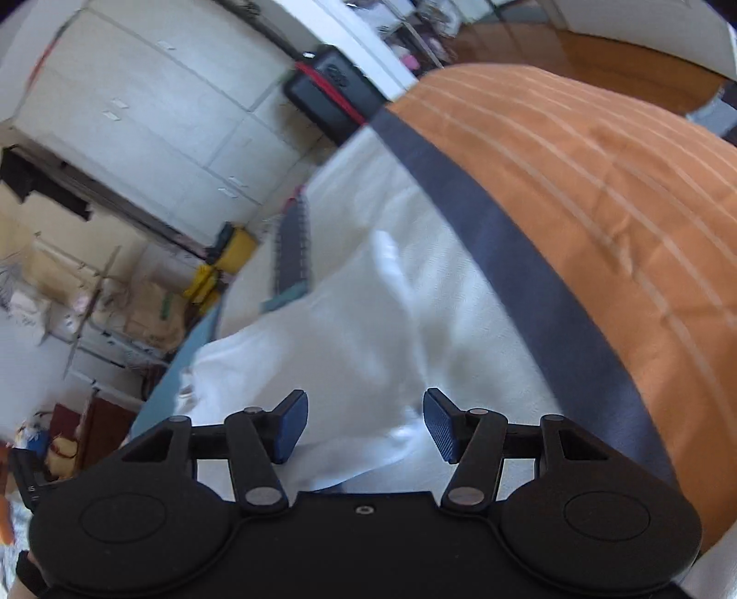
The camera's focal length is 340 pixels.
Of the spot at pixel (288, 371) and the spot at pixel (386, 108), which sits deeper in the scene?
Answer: spot at pixel (386, 108)
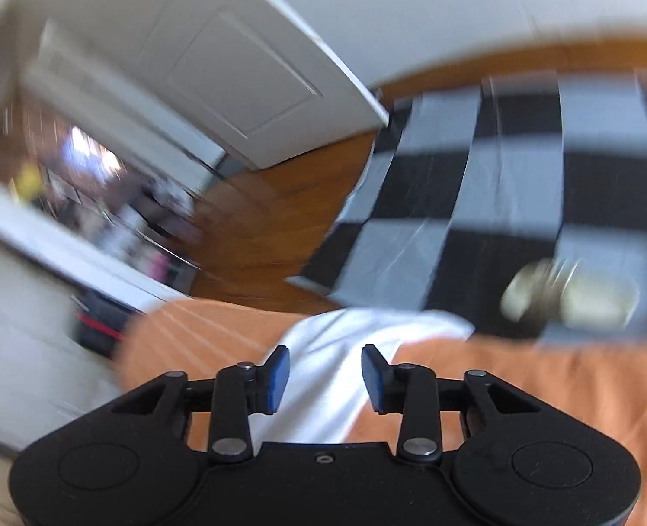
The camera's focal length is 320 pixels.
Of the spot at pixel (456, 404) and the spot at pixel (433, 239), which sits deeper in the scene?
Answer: spot at pixel (433, 239)
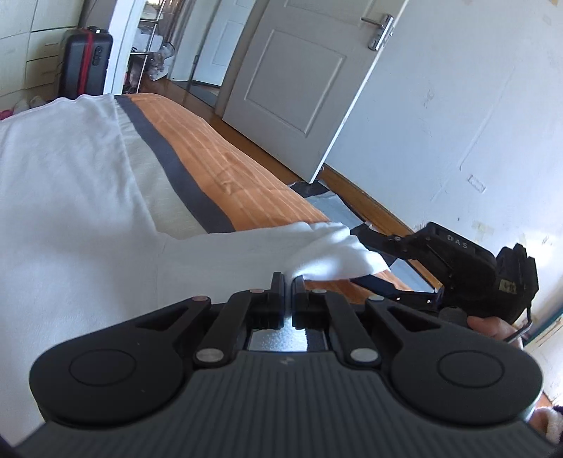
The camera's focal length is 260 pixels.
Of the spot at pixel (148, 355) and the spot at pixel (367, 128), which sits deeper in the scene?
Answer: spot at pixel (367, 128)
